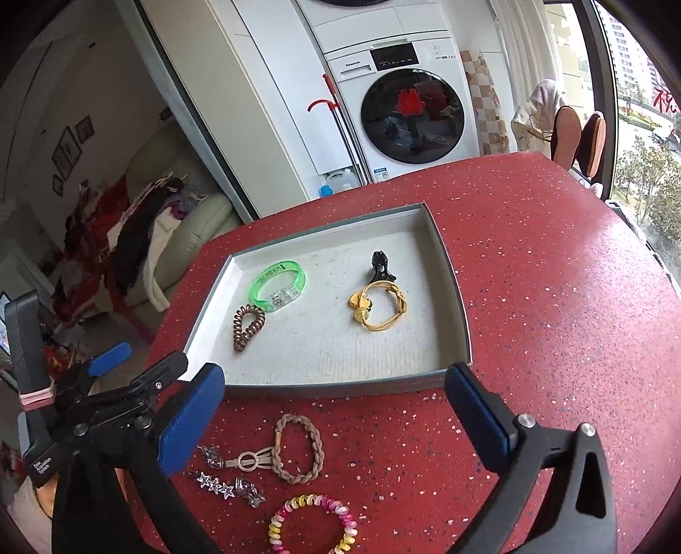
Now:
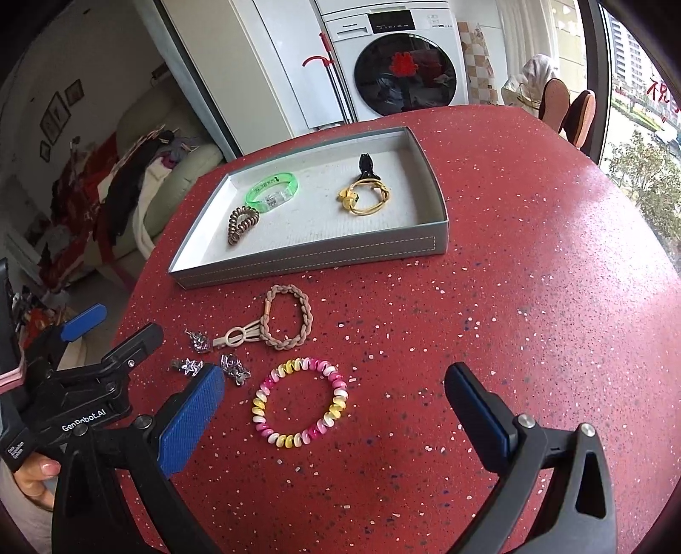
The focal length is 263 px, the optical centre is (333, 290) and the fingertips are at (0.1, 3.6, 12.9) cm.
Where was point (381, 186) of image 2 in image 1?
[397, 292]
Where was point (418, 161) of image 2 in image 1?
[437, 251]
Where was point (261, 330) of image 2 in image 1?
[273, 461]
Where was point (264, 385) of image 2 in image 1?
[278, 513]
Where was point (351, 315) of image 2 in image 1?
[363, 455]
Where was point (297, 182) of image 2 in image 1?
[304, 274]
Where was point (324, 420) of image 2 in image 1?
[334, 551]
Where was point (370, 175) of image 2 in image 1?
[384, 275]
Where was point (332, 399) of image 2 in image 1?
[342, 534]
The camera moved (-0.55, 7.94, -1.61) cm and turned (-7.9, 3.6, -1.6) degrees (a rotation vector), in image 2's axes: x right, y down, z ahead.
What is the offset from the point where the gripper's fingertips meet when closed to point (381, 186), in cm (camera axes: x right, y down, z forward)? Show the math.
Same point in image 1: (397, 292)
Lens distortion: too large to triangulate
Depth by eye ≈ 25.7 cm
Right of the camera ≈ 5.1 cm
Down from the camera ≈ -11.0 cm
Offset = (right, down, depth) - fingertips = (5.1, -11.0, 25.7) - (0.1, 3.6, 12.9) = (5.0, -14.6, 12.8) cm
If I closed now, would that point be between the fingertips? no
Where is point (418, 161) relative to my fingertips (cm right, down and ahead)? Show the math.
Same point in image 1: (437, 251)
Lens distortion: too large to triangulate
Depth by eye ≈ 26.3 cm
Right of the camera ≈ 9.8 cm
Down from the camera ≈ -14.8 cm
Offset = (right, down, depth) - fingertips = (9.8, -14.8, 26.3) - (0.1, 3.6, 12.9) = (9.7, -18.4, 13.4) cm
If I closed now, would that point be between the fingertips? no
